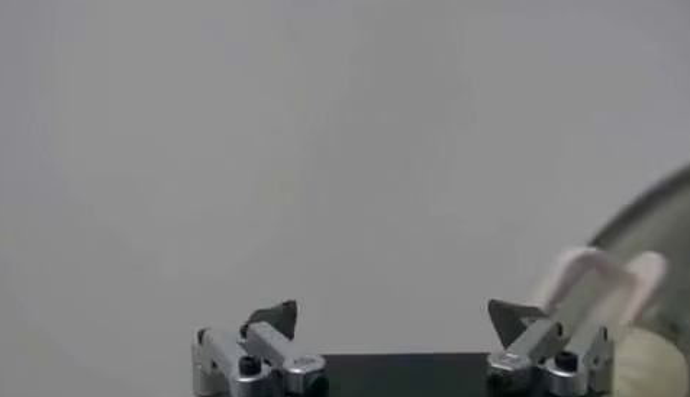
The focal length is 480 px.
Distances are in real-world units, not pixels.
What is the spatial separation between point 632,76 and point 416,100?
0.892ft

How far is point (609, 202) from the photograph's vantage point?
1.847 feet

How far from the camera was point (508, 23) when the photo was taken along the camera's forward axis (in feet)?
1.895

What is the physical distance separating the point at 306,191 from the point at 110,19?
0.340 m

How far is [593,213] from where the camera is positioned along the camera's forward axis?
56.3cm

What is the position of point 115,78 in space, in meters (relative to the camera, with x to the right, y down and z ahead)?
(-0.291, -0.152, 0.615)

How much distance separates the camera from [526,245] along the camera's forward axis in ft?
1.848

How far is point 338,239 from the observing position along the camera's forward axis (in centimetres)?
57.5

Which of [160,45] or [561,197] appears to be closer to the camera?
[561,197]

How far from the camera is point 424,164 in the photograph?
1.883ft

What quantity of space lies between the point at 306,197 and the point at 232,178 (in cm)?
9.5

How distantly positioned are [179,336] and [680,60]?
2.323 feet

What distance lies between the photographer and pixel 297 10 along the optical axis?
60.0 cm

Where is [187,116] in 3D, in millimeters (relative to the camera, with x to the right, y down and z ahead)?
(-196, -102, 605)

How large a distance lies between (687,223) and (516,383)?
0.244m

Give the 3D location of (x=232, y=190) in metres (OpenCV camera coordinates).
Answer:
(-0.137, -0.010, 0.592)

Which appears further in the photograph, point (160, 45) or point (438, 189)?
point (160, 45)

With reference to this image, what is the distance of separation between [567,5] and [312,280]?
0.464 m

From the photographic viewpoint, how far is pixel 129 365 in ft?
1.922

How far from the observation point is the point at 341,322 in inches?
22.41
